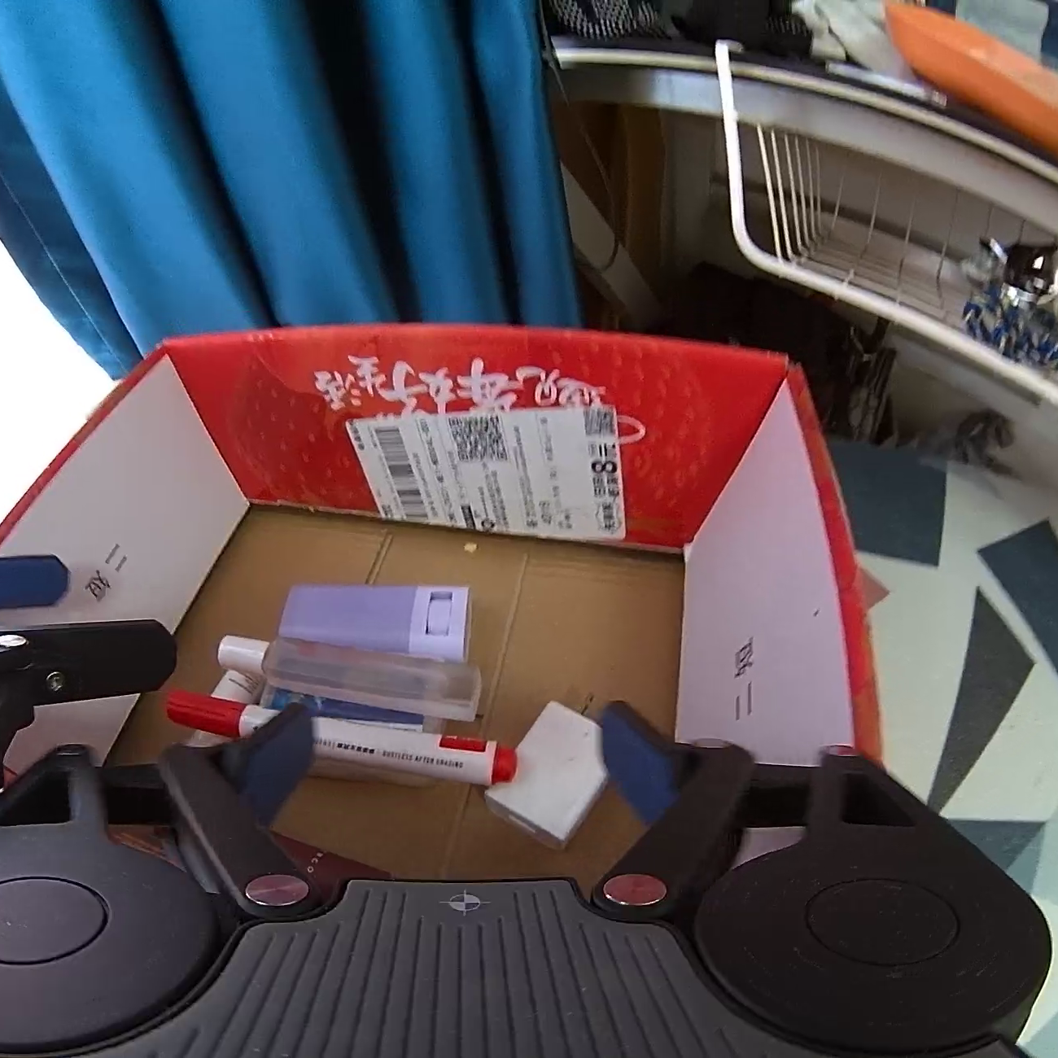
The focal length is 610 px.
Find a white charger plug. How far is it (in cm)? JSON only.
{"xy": [555, 773], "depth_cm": 21.2}
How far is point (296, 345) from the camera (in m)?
0.257
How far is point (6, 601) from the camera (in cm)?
17.0
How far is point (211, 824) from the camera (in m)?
0.067
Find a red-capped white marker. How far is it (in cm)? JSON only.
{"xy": [356, 736], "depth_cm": 22.4}
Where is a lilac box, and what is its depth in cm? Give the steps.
Pixel: (380, 618)
Edge pixels: (281, 615), (466, 625)
Apparent size = √((466 - 281)² + (625 - 615)²) = 185 px
Physical size ≈ 8.5 cm
Depth = focal length · physical size / apparent size = 610 · 8.5 / 185 = 28.0 cm
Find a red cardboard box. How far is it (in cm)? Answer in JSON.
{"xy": [754, 618], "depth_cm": 19.1}
